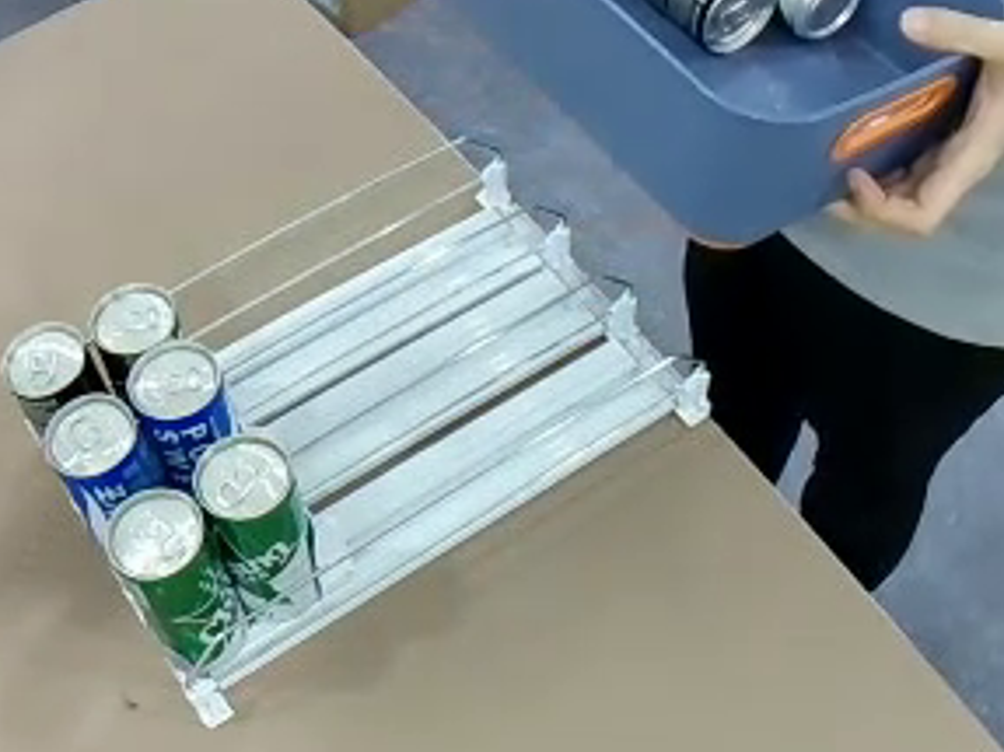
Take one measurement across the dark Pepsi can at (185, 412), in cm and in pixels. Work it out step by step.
Physical size ≈ 4.7 cm
Edge pixels: (144, 433), (222, 394)
Size in pixels = sqrt((222 - 144)^2 + (433 - 394)^2) = 87 px
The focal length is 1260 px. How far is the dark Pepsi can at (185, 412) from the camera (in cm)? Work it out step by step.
Depth = focal length * physical size / size in pixels = 1260 * 4.7 / 87 = 68.1 cm
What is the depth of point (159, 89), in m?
0.971
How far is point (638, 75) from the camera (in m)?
0.550
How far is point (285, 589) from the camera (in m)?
0.717
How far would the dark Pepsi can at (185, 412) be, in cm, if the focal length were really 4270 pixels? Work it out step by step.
Depth = focal length * physical size / size in pixels = 4270 * 4.7 / 87 = 230.7 cm
